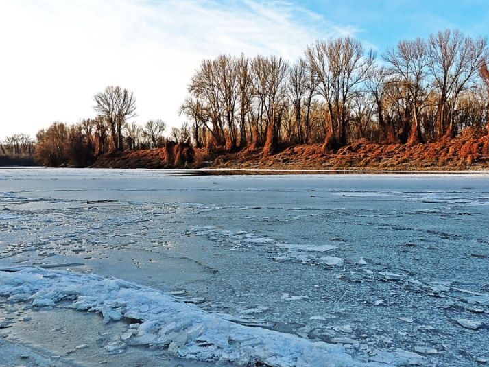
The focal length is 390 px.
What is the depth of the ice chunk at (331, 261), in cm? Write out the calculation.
Edge pixels: (318, 259), (343, 262)
Real size ≈ 24.7 cm
Size in the image = √((343 − 318)² + (262 − 259)²) = 25 px
Depth = focal length × real size ÷ size in the image = 390 × 24.7 ÷ 25 = 385.3 cm
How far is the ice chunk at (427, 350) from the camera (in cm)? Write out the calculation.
Edge pixels: (414, 349), (438, 351)
Real size ≈ 13.3 cm
Size in the image = √((438 − 414)² + (351 − 349)²) = 24 px
Depth = focal length × real size ÷ size in the image = 390 × 13.3 ÷ 24 = 216.1 cm
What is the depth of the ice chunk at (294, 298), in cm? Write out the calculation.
Edge pixels: (281, 294), (308, 298)
Real size ≈ 20.4 cm
Size in the image = √((308 − 281)² + (298 − 294)²) = 27 px
Depth = focal length × real size ÷ size in the image = 390 × 20.4 ÷ 27 = 294.7 cm
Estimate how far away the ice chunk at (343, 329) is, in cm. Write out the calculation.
Edge pixels: (333, 329), (352, 329)
Real size ≈ 12.0 cm
Size in the image = 352 − 333 = 19 px
Depth = focal length × real size ÷ size in the image = 390 × 12.0 ÷ 19 = 246.3 cm
